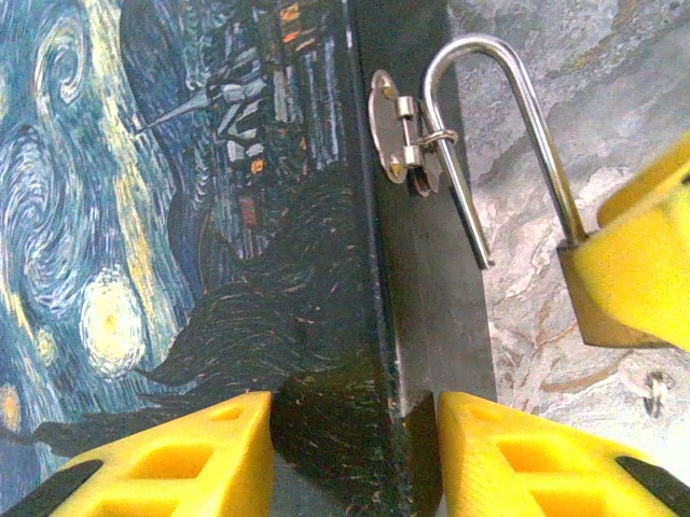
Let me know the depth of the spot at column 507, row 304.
14.8cm
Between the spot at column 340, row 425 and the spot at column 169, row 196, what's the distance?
6.8cm
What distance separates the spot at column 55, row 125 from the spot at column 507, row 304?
16.0cm
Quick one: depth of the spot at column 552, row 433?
7.0cm
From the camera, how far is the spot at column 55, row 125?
13.2cm
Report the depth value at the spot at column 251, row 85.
9.0cm
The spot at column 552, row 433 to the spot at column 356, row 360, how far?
3.6cm
